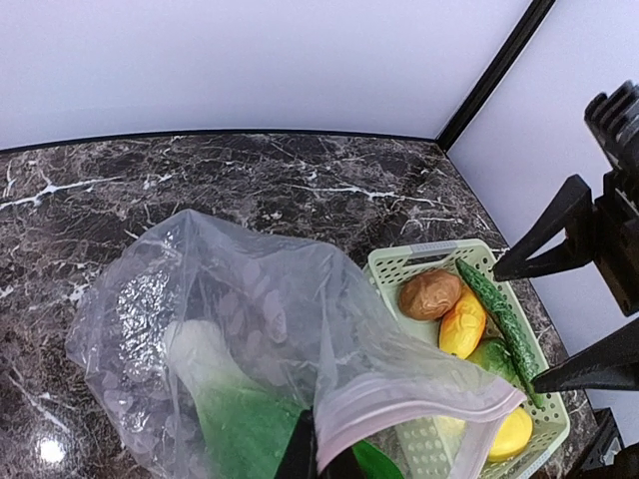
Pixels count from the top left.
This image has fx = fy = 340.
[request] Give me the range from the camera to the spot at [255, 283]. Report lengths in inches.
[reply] Close to 10.3 in.
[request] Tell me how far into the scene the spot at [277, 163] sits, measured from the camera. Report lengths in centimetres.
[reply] 50.9 cm or so.
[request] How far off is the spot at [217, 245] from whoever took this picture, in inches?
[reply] I'd estimate 11.3 in.
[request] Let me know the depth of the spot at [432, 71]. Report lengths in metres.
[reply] The spot at [432, 71] sits about 0.587 m away.
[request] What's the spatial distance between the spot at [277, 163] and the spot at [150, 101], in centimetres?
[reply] The distance is about 21.7 cm.
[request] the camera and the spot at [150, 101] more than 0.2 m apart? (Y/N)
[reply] Y
